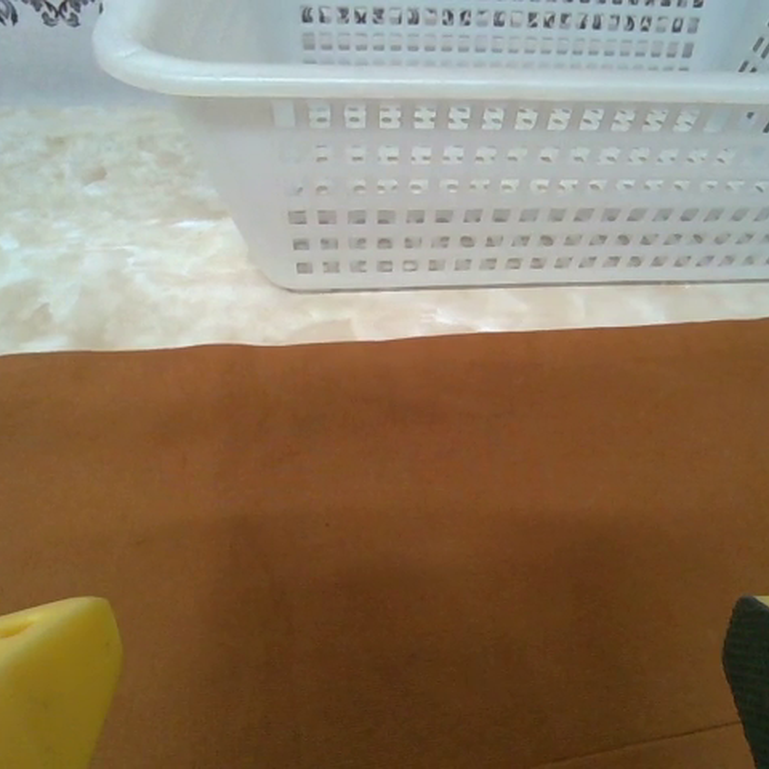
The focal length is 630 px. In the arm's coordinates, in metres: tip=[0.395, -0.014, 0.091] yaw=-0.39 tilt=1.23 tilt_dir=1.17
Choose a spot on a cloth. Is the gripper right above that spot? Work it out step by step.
Cloth: pixel (425, 483)
Going straight down, the gripper lands: below the picture
Gap right in the picture ≈ 0.003 m
Gap up in the picture ≈ 0.085 m
Picture right, in the arm's axes = (cos(yaw), sin(yaw)) = (cos(-0.39), sin(-0.39)) = (0.925, -0.380)
Picture up, in the arm's axes = (-sin(yaw), cos(yaw)) = (0.380, 0.925)
Move = gap right * picture right + gap up * picture up = 0.003 * (0.925, -0.380) + 0.085 * (0.380, 0.925) = (0.035, 0.077) m
Goal = tip + move = (0.395, -0.014) + (0.035, 0.077) = (0.430, 0.063) m
Distance to move = sqrt(0.035^2 + 0.077^2) = 0.085 m
Lined up (within 0.02 m)? 0.085 >= 0.02, so no
